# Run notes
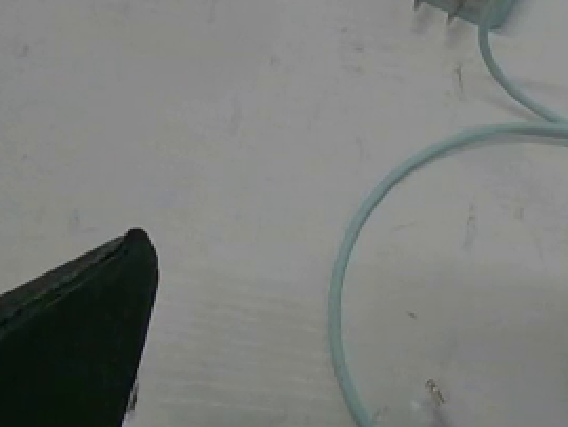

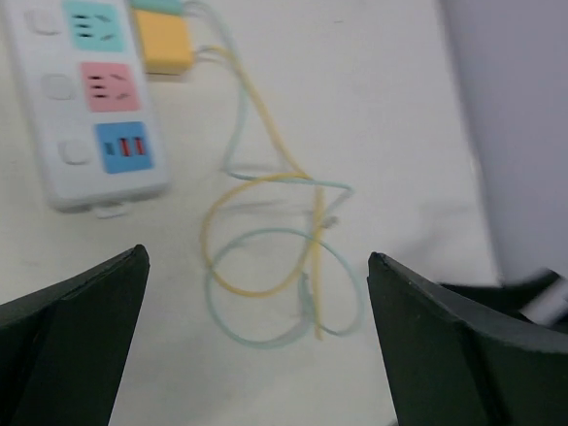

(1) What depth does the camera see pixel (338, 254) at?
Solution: 0.417 meters.
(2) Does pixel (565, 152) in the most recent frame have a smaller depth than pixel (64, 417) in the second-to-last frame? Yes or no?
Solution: No.
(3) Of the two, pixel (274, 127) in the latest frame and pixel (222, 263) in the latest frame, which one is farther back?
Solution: Pixel (274, 127) in the latest frame.
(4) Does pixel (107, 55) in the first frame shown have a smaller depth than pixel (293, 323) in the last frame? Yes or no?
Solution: Yes.
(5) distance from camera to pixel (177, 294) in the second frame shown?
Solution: 0.294 meters.
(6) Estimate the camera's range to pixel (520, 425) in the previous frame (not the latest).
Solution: 0.219 meters.
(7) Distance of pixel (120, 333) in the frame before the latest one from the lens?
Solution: 0.143 meters.
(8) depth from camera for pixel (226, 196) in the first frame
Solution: 0.252 meters.
